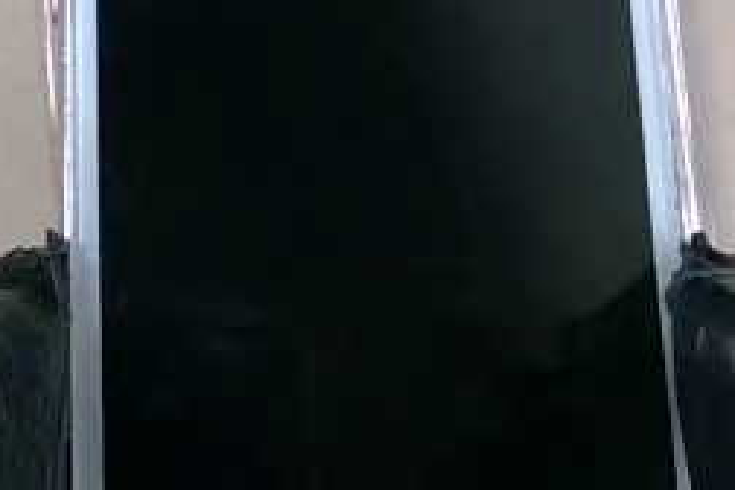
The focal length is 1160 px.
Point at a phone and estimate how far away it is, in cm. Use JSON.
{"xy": [380, 275], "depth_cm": 9.9}
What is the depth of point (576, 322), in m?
0.099
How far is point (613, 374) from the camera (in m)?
0.098
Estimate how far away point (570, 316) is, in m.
0.099
